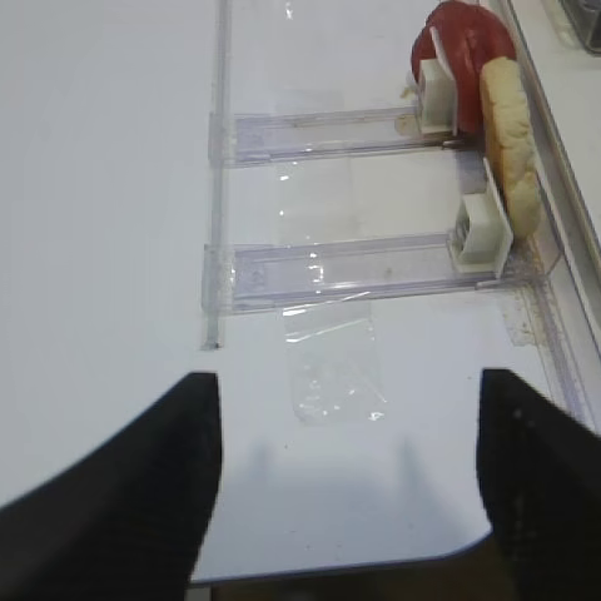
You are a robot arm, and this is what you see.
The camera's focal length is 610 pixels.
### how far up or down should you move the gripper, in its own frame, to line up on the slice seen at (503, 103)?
up by 1.6 inches

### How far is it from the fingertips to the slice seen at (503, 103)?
7.8 inches

